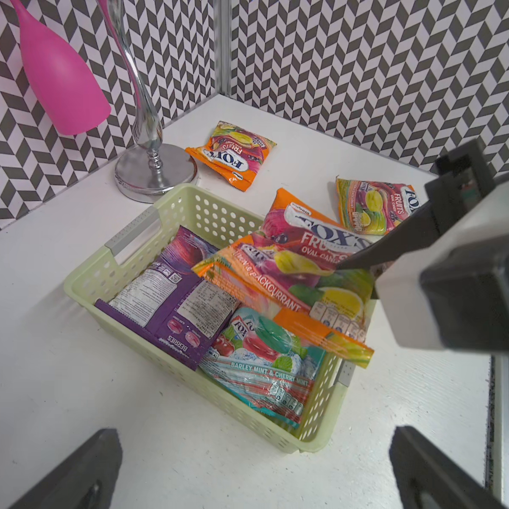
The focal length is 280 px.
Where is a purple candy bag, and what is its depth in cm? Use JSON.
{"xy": [173, 308], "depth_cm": 34.4}
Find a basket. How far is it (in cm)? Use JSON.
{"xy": [190, 207], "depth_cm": 44.5}
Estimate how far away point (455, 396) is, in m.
0.344
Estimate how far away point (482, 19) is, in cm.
49.2
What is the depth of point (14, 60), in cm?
39.0
